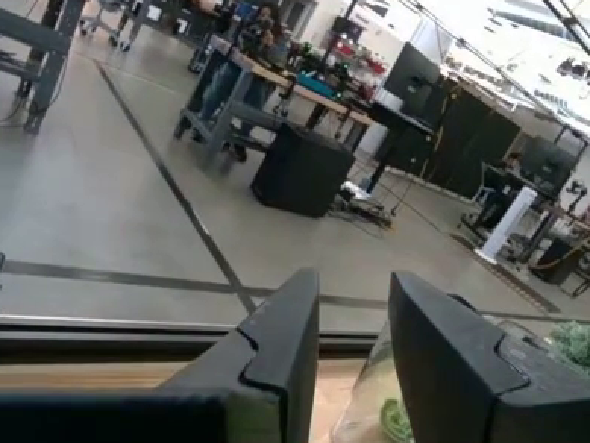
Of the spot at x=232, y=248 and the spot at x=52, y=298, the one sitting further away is the spot at x=232, y=248.
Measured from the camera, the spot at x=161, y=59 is 4.68 m away.
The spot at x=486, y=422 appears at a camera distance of 0.06 m.
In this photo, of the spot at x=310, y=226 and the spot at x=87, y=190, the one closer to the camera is the spot at x=87, y=190.
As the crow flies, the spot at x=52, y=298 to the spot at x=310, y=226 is 1.82 m.
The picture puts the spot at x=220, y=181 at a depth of 3.26 m.
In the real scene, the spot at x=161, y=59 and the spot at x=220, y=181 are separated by 2.05 m, point to point.
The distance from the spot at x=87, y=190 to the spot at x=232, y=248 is 0.75 m.
